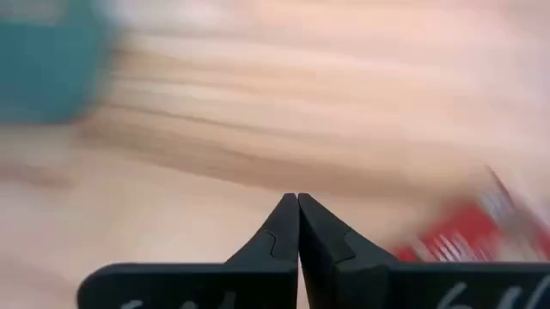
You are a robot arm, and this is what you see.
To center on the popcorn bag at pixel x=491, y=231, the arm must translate right.
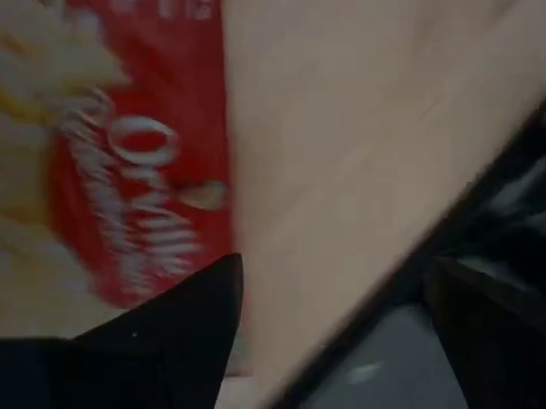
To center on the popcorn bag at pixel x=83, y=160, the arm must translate left.
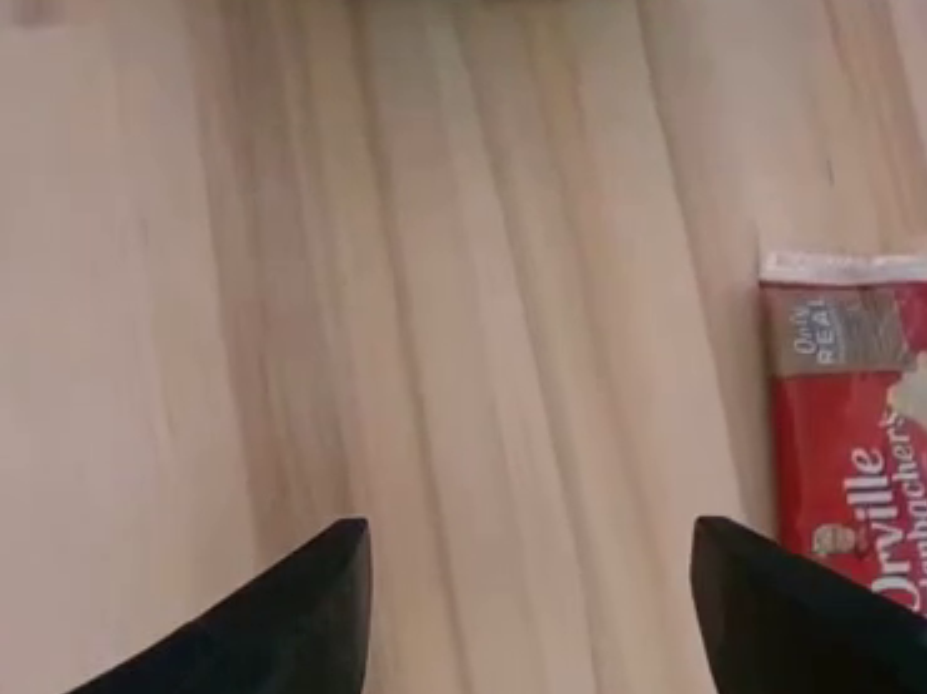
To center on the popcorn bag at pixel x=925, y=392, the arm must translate right.
